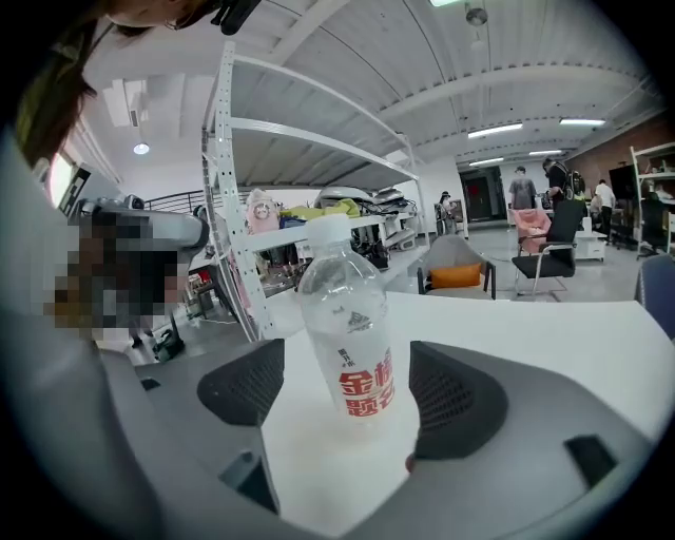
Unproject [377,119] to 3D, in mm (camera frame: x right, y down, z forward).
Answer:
(293, -1240, 1071)

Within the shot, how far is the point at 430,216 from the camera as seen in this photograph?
491.9 cm

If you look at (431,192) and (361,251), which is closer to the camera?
(361,251)

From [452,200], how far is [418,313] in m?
5.620

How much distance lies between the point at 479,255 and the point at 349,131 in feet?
4.835

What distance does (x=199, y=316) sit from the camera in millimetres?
1960

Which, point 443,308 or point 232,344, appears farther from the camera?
point 232,344

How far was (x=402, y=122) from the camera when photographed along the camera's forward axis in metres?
2.448

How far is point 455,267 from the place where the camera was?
106.9 cm

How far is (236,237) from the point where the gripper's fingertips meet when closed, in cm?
44.6

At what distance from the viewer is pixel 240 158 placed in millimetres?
617

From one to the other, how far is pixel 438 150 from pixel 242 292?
5656 mm

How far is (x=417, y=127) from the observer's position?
259.8 centimetres

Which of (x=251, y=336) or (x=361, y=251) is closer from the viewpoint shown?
(x=251, y=336)

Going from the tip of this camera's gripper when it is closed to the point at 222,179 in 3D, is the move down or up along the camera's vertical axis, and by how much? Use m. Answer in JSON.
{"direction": "up", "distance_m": 0.301}

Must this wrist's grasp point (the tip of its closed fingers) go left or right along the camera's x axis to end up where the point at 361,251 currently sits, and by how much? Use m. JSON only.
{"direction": "right", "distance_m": 0.173}

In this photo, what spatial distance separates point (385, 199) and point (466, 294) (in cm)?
107.9

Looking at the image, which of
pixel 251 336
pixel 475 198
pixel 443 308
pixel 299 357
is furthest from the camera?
pixel 475 198

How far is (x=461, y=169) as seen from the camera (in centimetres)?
439.5

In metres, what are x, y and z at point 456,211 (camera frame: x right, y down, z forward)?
(3.606, -1.690, 4.322)

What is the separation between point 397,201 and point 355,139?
761 mm

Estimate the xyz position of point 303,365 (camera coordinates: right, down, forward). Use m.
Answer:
(-0.075, 0.193, 0.271)

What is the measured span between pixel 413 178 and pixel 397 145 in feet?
1.510

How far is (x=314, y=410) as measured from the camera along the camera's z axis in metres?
0.175

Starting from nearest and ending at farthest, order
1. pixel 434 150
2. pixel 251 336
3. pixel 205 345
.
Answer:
1. pixel 251 336
2. pixel 205 345
3. pixel 434 150

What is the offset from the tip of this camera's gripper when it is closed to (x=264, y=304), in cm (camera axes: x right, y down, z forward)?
(-24.0, 7.2, 35.8)

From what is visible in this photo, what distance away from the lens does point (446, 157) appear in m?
3.983
